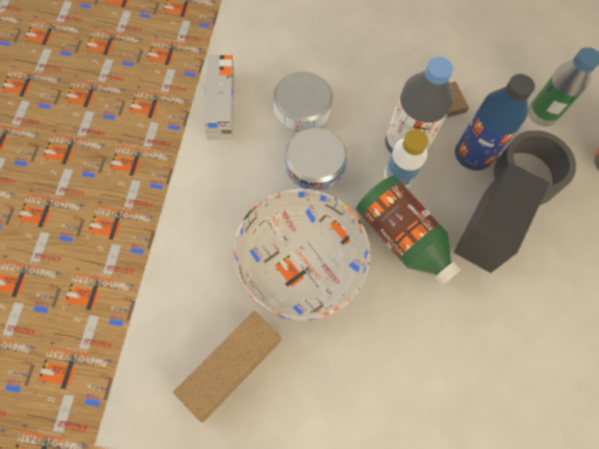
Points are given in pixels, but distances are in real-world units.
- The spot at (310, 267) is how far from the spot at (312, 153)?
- 0.153 m.
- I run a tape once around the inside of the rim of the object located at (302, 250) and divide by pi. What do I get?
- 0.162 m.
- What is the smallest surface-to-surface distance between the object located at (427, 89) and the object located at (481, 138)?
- 0.038 m.
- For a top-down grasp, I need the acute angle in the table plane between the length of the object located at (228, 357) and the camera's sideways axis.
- 47°.
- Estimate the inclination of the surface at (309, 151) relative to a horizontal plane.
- 0°.
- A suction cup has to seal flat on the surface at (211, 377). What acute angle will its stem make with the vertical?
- 0°.
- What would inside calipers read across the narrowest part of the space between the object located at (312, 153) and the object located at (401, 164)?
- 0.056 m.
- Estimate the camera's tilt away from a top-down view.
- 22°.
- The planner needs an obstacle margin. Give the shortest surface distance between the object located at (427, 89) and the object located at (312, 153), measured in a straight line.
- 0.066 m.
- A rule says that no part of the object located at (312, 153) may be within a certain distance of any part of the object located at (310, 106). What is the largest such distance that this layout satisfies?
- 0.011 m.
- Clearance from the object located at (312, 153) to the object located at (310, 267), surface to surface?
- 0.021 m.
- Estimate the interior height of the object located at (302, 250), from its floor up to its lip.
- 0.046 m.
